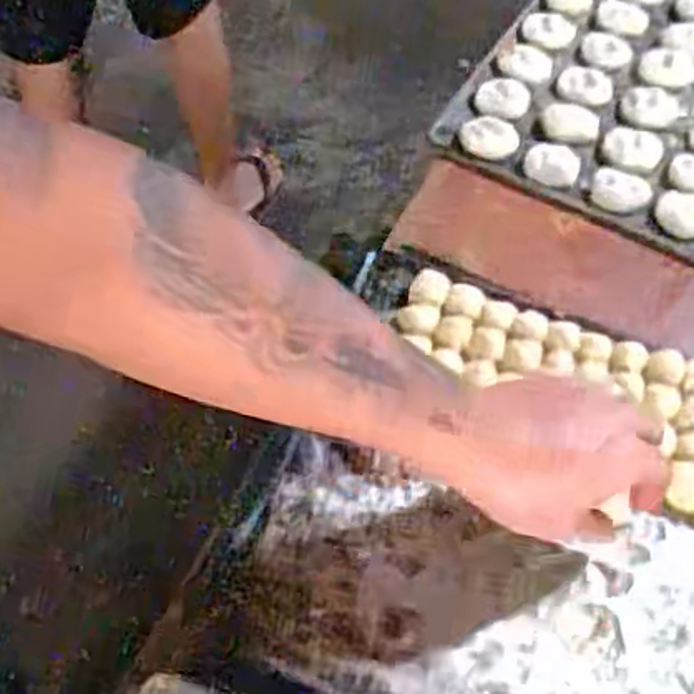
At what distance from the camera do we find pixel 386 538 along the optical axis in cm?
61.6

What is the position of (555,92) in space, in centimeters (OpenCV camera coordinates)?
(18.7, -22.8, 86.9)

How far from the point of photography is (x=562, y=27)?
917 millimetres

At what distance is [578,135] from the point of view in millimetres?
840

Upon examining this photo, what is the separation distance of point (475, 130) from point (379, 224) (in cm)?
12.5

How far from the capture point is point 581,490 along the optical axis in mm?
538

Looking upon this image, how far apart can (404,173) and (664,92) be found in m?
0.27

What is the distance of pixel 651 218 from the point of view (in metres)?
0.79

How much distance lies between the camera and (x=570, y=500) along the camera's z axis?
53.8cm

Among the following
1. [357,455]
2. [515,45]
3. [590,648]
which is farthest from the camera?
[515,45]

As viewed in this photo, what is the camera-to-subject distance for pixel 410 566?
607 millimetres

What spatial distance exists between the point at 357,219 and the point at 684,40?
1.248 ft

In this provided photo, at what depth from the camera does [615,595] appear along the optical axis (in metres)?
0.61

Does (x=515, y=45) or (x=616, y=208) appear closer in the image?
(x=616, y=208)

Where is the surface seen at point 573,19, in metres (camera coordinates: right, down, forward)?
(0.216, -0.312, 0.924)

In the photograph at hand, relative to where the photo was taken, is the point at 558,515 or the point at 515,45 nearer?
the point at 558,515

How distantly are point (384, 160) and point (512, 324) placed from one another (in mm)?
174

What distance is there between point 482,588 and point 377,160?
34.0 cm

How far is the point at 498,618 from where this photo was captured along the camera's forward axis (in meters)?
0.60

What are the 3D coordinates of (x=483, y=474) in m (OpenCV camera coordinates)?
(0.074, 0.069, 0.519)

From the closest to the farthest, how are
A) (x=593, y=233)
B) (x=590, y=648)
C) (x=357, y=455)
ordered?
(x=590, y=648) < (x=357, y=455) < (x=593, y=233)

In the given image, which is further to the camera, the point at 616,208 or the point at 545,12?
the point at 545,12

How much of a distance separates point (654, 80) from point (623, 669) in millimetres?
537
